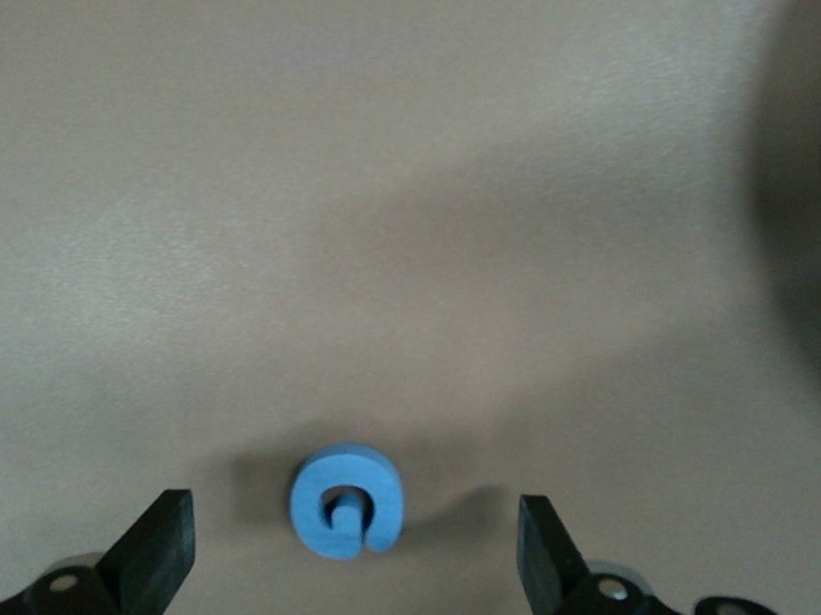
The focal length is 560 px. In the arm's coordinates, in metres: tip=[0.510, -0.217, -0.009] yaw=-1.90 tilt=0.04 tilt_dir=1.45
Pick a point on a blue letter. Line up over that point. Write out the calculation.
Blue letter: at (341, 500)
Where the gripper would land: (356, 520)
Error right in the picture ≈ -0.003 m
Error up in the picture ≈ 0.009 m
Picture right, in the arm's axes = (cos(yaw), sin(yaw)) = (cos(-1.90), sin(-1.90)) = (-0.323, -0.946)
Picture up, in the arm's axes = (-sin(yaw), cos(yaw)) = (0.946, -0.323)
Move = error right × picture right + error up × picture up = -0.003 × (-0.323, -0.946) + 0.009 × (0.946, -0.323) = (0.009, 0.000) m
Goal = tip + move = (0.510, -0.217) + (0.009, 0.000) = (0.519, -0.217) m
Length of the move = √(0.009² + 0.000²) = 0.009 m
Lined up before the move (within 0.02 m)? 0.009 < 0.02, so yes
